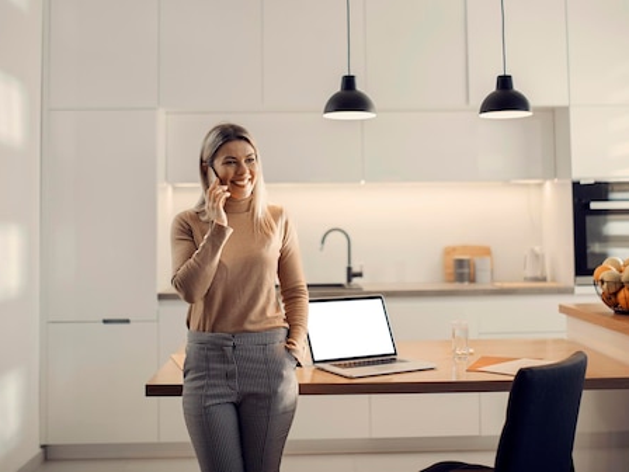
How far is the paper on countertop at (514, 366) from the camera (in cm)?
275.3
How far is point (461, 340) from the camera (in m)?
2.812
